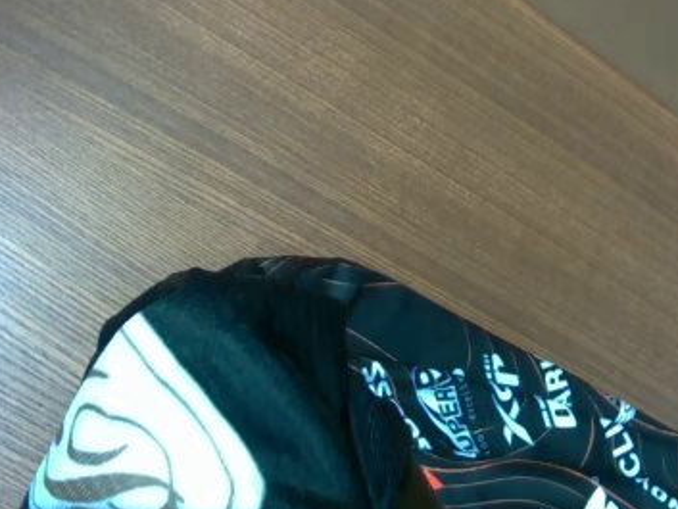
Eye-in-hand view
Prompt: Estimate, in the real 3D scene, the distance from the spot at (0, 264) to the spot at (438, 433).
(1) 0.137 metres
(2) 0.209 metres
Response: (2) 0.209 metres

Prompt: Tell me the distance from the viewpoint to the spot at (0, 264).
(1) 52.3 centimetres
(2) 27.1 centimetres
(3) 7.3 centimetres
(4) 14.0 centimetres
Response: (2) 27.1 centimetres

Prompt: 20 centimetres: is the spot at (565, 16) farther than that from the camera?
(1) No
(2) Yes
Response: (2) Yes

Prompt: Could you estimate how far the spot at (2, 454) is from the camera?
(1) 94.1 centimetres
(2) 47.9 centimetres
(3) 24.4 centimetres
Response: (3) 24.4 centimetres

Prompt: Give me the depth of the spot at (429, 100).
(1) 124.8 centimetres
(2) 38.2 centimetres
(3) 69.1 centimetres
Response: (2) 38.2 centimetres

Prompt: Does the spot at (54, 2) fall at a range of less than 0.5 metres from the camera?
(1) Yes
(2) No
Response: (1) Yes

